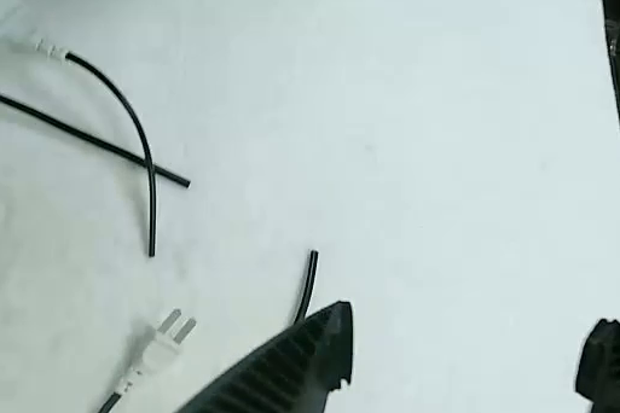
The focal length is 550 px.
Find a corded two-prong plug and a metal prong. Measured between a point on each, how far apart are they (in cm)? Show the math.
Corded two-prong plug: pixel (160, 353), depth ≈ 31.6 cm
Metal prong: pixel (189, 324), depth ≈ 32.4 cm
Offset across the image ≈ 2.0 cm
Depth offset = 32.4 - 31.6 = 0.8 cm
Straight-line distance = √(offset across the image² + depth offset²) = √(2.0² + 0.8²) = 2.2 cm
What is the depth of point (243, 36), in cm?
37.4
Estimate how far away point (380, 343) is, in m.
0.364
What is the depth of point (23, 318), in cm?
29.5
